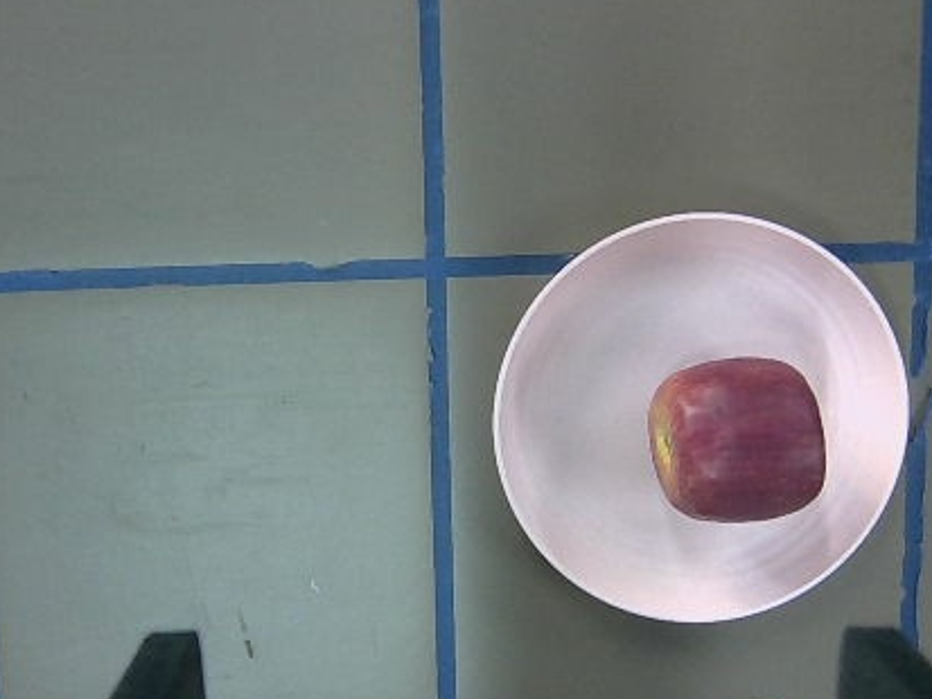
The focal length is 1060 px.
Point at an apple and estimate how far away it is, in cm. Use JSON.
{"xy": [736, 438], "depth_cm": 44.6}
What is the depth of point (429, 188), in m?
0.511
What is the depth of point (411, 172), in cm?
50.9
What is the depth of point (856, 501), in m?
0.510
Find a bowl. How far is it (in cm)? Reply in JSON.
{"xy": [682, 292], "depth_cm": 51.0}
